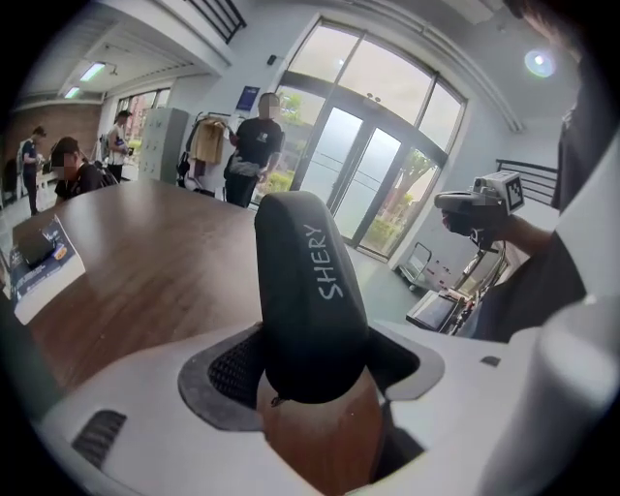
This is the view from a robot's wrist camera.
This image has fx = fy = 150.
Q: Checking: how far is pixel x=414, y=265 from my camera right now? Reply in plain English.
A: Somewhere near 2.60 m.
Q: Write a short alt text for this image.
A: Fisheye view of people in a room with a brown table
Q: Estimate how far from the lens the point at x=309, y=281 is. Reply in plain English.
A: Approximately 0.08 m.
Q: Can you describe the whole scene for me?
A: A wide fisheye view shows an indoor room with a large brown table, tall glass doors and several people standing or sitting around. A black piece with the word SHERY on it sits in the foreground between pale curved parts. At the right, someone holds a grey handheld device, and there are lockers and a clothes rack in the background.
Q: Report the point-to-point distance between pixel x=417, y=174 and the point at x=309, y=281. Reply in plain English.
A: ~3.47 m
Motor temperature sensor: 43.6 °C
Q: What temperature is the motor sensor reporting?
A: The motor temperature sensor reads 43.6 °C.
